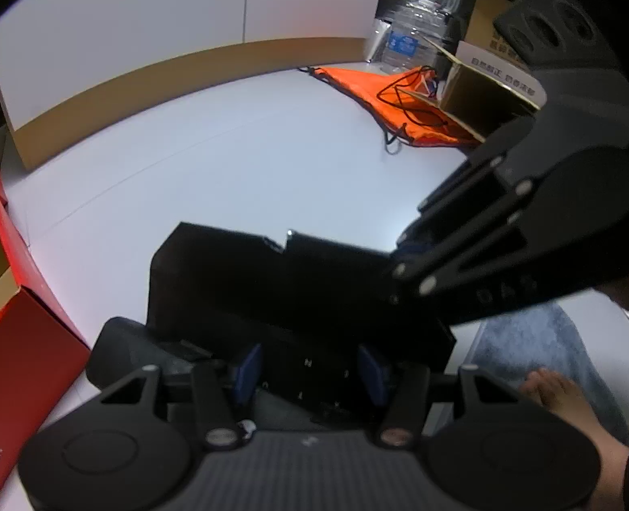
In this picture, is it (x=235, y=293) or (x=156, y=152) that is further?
(x=156, y=152)

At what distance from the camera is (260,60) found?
0.56 meters

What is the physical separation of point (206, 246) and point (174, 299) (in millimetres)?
34

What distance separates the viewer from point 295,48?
59.8cm

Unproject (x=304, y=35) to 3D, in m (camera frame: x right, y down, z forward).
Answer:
(-0.022, -0.540, 0.581)

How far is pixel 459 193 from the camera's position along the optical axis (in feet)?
0.41

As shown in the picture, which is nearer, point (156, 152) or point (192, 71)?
point (156, 152)

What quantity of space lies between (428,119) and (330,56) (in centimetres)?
39.6

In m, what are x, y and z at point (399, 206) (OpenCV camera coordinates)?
(0.100, -0.058, 0.336)

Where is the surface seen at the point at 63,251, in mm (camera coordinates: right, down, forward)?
(-270, -11, 236)

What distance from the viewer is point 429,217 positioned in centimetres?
13.5

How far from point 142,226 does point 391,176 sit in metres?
0.31

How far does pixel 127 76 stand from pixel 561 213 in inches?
22.70

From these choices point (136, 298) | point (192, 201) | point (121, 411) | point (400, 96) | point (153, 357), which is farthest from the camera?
point (400, 96)

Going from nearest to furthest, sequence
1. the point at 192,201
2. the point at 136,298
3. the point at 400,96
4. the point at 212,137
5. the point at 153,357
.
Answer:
the point at 153,357 < the point at 136,298 < the point at 192,201 < the point at 212,137 < the point at 400,96

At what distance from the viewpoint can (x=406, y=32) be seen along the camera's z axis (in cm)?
62.7

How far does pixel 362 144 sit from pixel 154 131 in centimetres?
32.6

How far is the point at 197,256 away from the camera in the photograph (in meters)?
0.14

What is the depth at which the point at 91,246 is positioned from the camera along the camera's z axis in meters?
0.25

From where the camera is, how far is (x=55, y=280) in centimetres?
21.4

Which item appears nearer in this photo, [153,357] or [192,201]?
[153,357]

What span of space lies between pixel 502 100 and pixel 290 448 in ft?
2.09

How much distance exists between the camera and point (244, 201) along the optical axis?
307 mm
